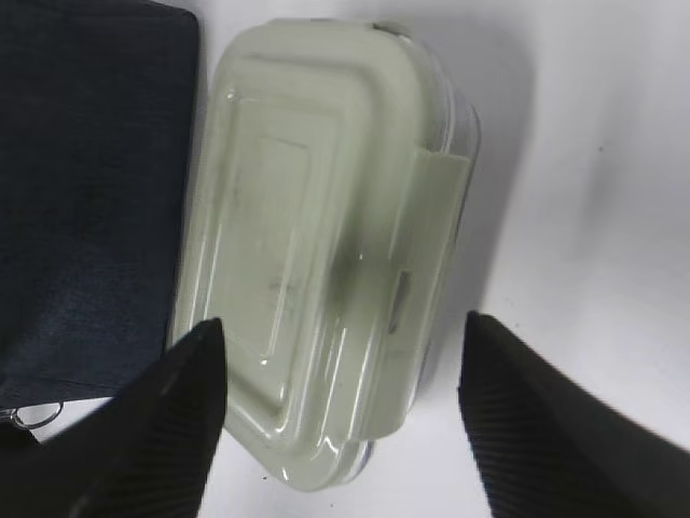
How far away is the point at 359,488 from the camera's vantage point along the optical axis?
235mm

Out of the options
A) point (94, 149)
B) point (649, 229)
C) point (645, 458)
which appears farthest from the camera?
point (94, 149)

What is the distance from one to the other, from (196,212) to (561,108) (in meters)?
0.140

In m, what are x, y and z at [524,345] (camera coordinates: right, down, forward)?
(0.034, 0.020, 0.102)

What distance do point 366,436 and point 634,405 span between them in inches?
3.19

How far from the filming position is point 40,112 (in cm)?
25.0

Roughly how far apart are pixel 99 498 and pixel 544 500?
0.059 metres

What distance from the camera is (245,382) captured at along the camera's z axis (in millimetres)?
192

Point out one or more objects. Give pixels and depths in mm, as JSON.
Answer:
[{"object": "box", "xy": [313, 237], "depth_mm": 164}]

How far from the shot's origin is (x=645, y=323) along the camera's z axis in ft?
0.509

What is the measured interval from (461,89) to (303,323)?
0.105m

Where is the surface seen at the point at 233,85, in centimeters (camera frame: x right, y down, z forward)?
(-4.2, -5.6, 19.4)

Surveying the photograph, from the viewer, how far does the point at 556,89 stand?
6.85 inches

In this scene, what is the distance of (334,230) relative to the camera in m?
0.159

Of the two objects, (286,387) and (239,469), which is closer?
(286,387)

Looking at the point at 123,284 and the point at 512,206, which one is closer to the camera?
the point at 512,206

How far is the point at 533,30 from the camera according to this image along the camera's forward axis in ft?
0.593

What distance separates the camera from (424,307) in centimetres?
17.2
